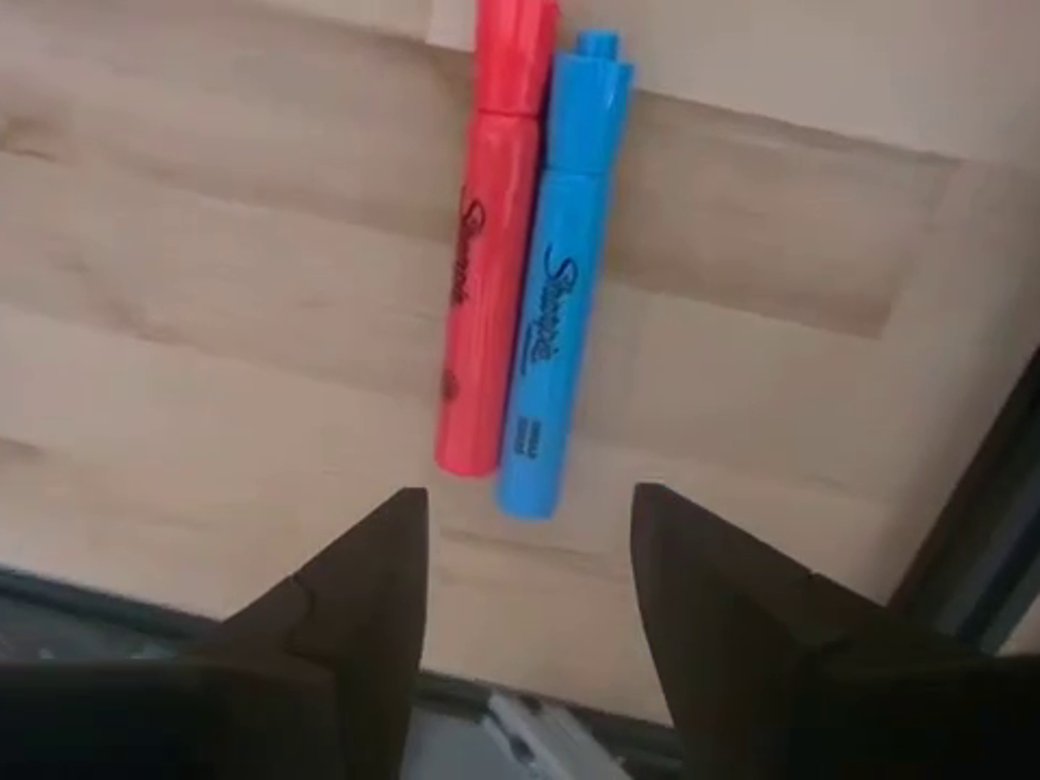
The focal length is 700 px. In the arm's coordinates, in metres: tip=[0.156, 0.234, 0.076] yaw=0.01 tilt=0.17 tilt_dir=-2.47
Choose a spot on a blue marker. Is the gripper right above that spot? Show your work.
Blue marker: at (560, 293)
Spot straight below the gripper: (557, 342)
Gap right in the picture ≈ 0.000 m
Gap up in the picture ≈ 0.012 m
Picture right, in the arm's axes = (cos(yaw), sin(yaw)) = (cos(0.01), sin(0.01)) = (1.000, 0.010)
Picture up, in the arm's axes = (-sin(yaw), cos(yaw)) = (-0.010, 1.000)
Move = gap right × picture right + gap up × picture up = 0.000 × (1.000, 0.010) + 0.012 × (-0.010, 1.000) = (0.000, 0.012) m
Goal = tip + move = (0.156, 0.234) + (0.000, 0.012) = (0.156, 0.246) m
Length of the move = √(0.000² + 0.012²) = 0.012 m
Lined up (within 0.02 m)? 0.012 < 0.02, so yes
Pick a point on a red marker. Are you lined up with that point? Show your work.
Red marker: at (490, 239)
Spot straight below the gripper: (557, 342)
Gap right in the picture ≈ -0.017 m
Gap up in the picture ≈ 0.023 m
Picture right, in the arm's axes = (cos(yaw), sin(yaw)) = (cos(0.01), sin(0.01)) = (1.000, 0.010)
Picture up, in the arm's axes = (-sin(yaw), cos(yaw)) = (-0.010, 1.000)
Move = gap right × picture right + gap up × picture up = -0.017 × (1.000, 0.010) + 0.023 × (-0.010, 1.000) = (-0.017, 0.023) m
Goal = tip + move = (0.156, 0.234) + (-0.017, 0.023) = (0.139, 0.257) m
Length of the move = √((-0.017)² + 0.023²) = 0.029 m
Lined up (within 0.02 m)? 0.029 ≥ 0.02, so no
